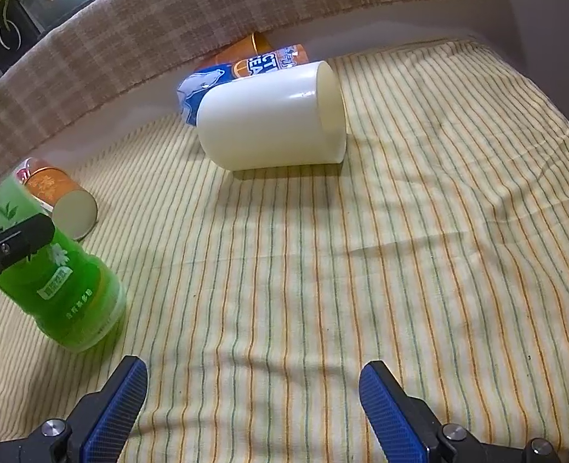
Operator: Ranking the spot at (131, 45) and the spot at (534, 209) by distance from the camera, which comes out farther?
Robot: The spot at (131, 45)
Operator: How far away does the green cup at pixel (67, 277) sit from the point where this was shot? Roughly is fine.
Robot: 165 millimeters
Operator: I need to know: is the spot at (81, 381) nearer the camera than the spot at (85, 36) is? True or false?
Robot: True
Operator: Depth-wise, how much farther is the spot at (147, 104) than the spot at (94, 407)? Roughly is fine.
Robot: 327 millimeters
Operator: What distance is the spot at (10, 40) from the camera at? Roughly is fine.
Robot: 698 millimeters
